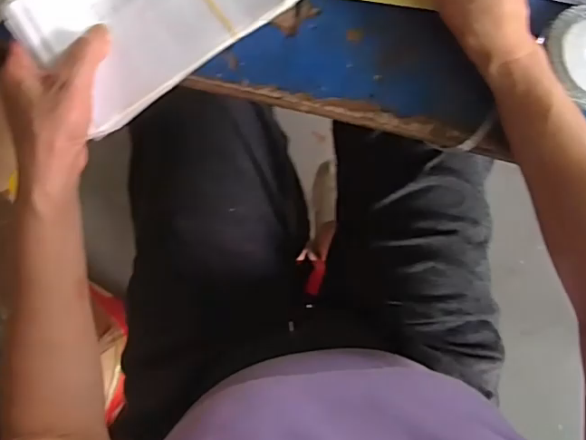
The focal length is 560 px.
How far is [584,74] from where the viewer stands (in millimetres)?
378

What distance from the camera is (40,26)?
1.073 feet

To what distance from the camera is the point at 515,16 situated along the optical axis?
0.333m

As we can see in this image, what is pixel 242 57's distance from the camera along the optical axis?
0.387 meters

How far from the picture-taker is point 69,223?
0.348 meters

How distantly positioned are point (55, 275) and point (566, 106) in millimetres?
361

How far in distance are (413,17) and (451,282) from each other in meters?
0.247

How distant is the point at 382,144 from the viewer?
51.8 cm

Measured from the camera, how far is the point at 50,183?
0.322m

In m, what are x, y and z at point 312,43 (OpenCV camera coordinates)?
(0.015, -0.126, 0.387)

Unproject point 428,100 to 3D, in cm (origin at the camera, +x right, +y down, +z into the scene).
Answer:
(9.9, -8.4, 38.8)

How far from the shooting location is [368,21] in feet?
1.251

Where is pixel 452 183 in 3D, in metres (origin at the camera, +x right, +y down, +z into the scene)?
(0.149, -0.032, 0.506)

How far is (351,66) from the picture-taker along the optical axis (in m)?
0.385
